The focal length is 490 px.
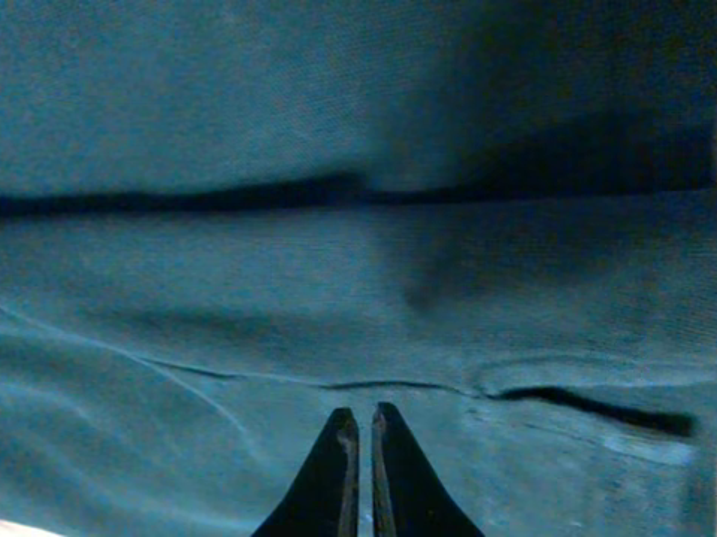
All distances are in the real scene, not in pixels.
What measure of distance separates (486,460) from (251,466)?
0.08 m

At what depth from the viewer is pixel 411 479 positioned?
6.7 cm

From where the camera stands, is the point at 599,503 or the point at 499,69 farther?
the point at 599,503

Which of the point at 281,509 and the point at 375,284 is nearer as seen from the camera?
the point at 281,509

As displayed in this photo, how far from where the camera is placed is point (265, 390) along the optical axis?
0.480 feet

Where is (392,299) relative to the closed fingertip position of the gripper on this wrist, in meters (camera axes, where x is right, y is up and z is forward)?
(0.008, 0.027, 0.022)

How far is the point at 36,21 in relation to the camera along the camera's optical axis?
0.12 m

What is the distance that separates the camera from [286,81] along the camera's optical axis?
0.11 m

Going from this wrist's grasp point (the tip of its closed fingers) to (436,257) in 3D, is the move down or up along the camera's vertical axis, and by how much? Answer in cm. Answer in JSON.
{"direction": "up", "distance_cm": 3.7}

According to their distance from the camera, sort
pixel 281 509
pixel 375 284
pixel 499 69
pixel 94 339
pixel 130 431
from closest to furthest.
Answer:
pixel 281 509 < pixel 499 69 < pixel 375 284 < pixel 94 339 < pixel 130 431

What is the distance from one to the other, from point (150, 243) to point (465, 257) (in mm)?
85

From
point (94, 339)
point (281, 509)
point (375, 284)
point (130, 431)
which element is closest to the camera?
point (281, 509)

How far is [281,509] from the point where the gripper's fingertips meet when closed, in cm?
3.6

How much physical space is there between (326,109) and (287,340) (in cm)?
6.1

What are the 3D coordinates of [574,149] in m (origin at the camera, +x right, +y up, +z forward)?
(0.044, 0.024, 0.098)

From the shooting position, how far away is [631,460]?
0.12 m

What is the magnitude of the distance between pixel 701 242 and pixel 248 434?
13.3 cm

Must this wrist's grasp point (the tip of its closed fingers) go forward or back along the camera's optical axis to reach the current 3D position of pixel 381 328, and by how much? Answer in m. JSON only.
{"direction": "forward", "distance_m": 0.027}

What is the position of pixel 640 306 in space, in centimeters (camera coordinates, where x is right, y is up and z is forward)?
(5.8, -0.8, 9.9)

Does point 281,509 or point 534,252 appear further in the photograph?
point 534,252

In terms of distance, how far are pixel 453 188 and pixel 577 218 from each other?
2.7 centimetres

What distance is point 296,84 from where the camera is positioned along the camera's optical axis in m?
0.11

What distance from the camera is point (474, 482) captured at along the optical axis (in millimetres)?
139

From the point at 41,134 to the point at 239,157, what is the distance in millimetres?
61

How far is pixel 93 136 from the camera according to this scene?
13.0cm

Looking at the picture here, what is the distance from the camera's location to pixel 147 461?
178 millimetres

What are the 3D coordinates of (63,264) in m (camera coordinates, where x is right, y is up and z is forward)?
(-0.088, 0.001, 0.144)
